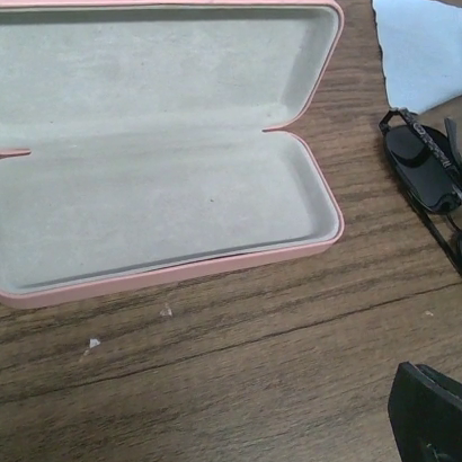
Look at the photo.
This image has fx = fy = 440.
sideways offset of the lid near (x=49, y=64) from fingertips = 6 centimeters to the left
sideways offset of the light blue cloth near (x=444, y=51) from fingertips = 19 centimeters to the right
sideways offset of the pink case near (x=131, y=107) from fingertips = 3 centimeters to the left
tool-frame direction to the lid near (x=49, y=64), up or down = up
